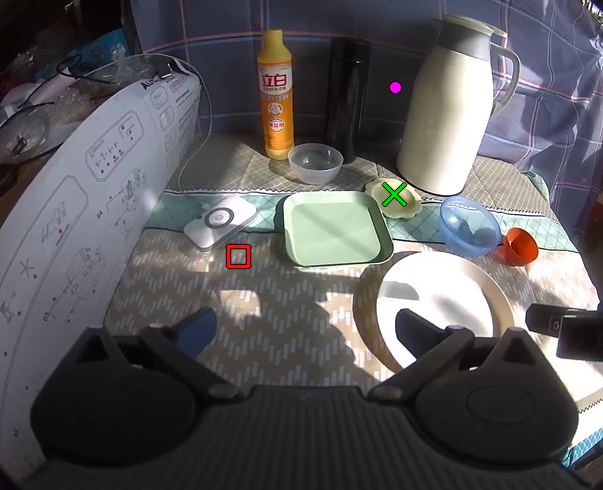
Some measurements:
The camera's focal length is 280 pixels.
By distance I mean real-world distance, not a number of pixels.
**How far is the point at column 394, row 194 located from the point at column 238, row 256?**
I get 27.3 centimetres.

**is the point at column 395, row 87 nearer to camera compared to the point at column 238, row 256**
No

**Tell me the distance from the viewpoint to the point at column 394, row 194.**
It's 45.1 centimetres away.

